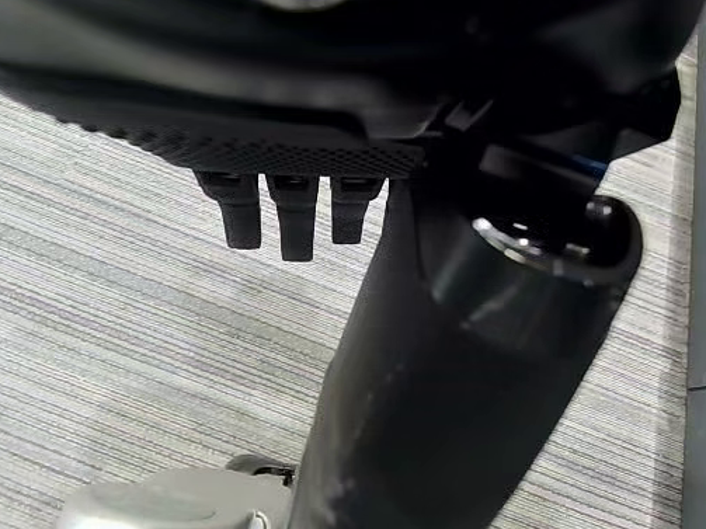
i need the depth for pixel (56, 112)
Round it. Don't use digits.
six centimetres

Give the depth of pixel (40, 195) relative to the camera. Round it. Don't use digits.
fifty-five centimetres

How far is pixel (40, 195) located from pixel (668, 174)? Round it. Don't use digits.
ninety-six centimetres

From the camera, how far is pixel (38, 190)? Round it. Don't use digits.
fifty-five centimetres

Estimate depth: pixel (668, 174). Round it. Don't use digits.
seventy-two centimetres

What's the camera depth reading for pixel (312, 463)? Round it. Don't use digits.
eleven centimetres

